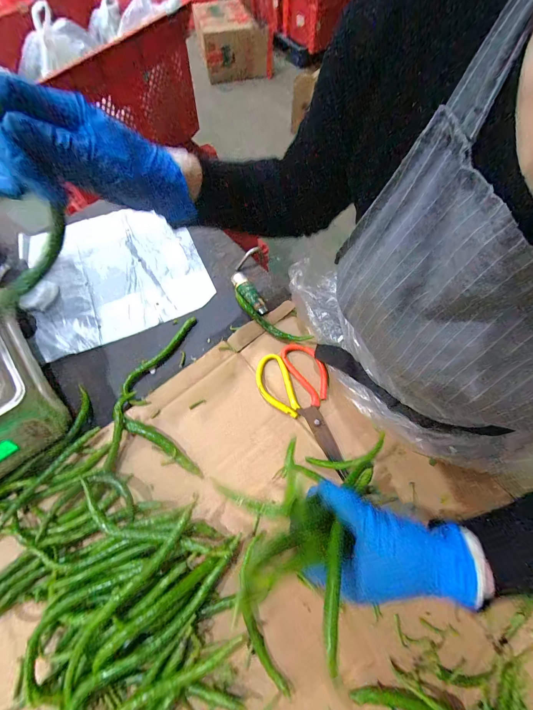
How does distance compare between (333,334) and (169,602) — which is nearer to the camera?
(169,602)

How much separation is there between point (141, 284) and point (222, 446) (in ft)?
1.124

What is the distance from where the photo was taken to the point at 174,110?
0.934 metres

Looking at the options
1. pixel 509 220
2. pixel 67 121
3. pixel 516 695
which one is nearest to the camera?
pixel 509 220

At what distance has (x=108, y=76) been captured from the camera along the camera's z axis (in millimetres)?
740

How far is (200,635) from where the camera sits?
330 millimetres

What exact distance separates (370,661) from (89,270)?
73.2 cm

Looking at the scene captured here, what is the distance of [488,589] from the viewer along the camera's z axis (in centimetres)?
20.9

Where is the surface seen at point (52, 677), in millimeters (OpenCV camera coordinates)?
(-225, 339, 299)

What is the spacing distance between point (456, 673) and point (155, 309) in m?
0.641

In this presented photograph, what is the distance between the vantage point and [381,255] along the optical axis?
0.239 metres

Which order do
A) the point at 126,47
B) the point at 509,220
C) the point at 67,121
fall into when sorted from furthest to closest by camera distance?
the point at 126,47
the point at 67,121
the point at 509,220

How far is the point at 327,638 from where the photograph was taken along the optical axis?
7.02 inches

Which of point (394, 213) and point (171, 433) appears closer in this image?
point (394, 213)

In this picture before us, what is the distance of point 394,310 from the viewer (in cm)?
24.4

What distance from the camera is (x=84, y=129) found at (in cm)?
20.2

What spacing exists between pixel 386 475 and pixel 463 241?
33.1 centimetres

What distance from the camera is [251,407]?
1.469 ft

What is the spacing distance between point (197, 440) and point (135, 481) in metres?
0.100

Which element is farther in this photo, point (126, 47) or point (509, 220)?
point (126, 47)

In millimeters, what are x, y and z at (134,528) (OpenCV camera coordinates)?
(-163, 215, 351)

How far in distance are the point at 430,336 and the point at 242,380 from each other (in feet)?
0.948

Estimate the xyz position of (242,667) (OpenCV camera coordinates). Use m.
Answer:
(-0.028, 0.357, 0.324)
